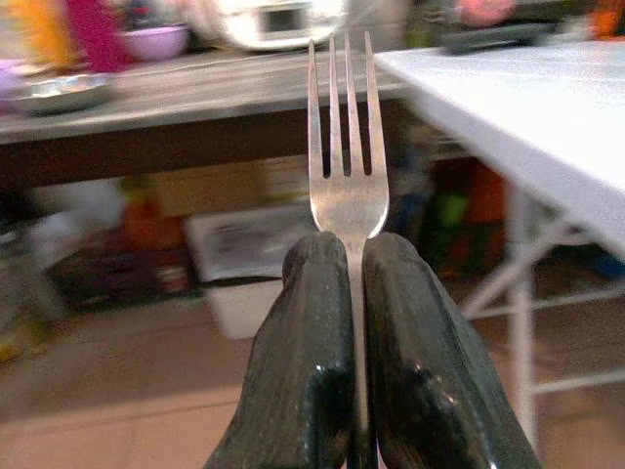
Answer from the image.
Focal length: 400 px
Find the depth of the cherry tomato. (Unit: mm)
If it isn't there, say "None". None
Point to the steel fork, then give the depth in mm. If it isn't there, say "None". (346, 186), 117mm
